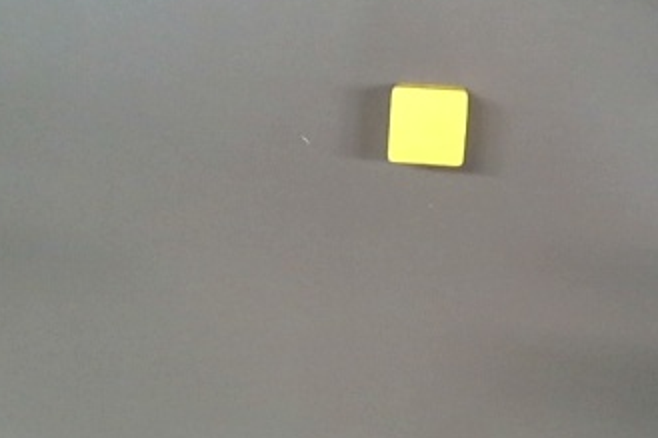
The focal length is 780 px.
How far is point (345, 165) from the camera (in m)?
0.56
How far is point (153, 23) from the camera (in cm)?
54.3
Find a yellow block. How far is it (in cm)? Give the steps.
Location: (431, 113)
Edge pixels: (425, 165), (430, 87)
Size in the image = sqrt((430 - 425)**2 + (165 - 87)**2) = 78 px
Physical size ~ 5.2 cm
Depth = focal length * physical size / size in the image = 780 * 5.2 / 78 = 52.0 cm
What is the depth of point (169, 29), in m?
0.54
